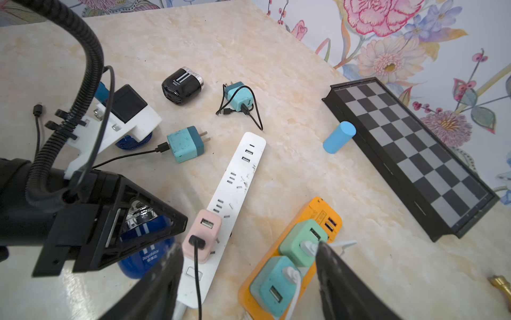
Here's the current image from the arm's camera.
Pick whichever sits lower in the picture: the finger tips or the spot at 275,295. The spot at 275,295.
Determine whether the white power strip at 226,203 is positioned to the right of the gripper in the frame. No.
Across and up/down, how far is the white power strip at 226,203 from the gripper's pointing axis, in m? Left 0.032 metres / down 0.072 metres.
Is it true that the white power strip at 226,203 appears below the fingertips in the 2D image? No.
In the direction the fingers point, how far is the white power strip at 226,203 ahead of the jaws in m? 0.120 metres.
